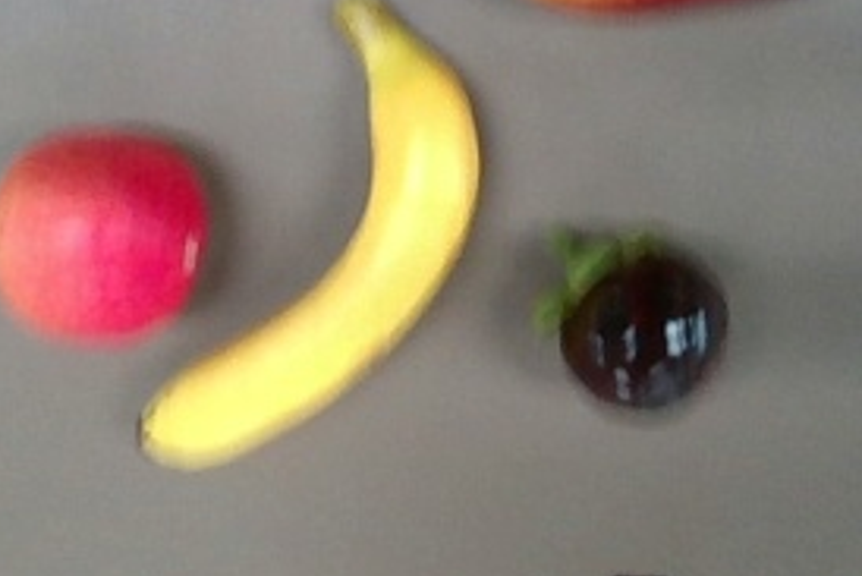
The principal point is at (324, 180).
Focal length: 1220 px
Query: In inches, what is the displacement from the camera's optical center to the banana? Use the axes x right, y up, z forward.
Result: -0.9, -3.0, 17.7
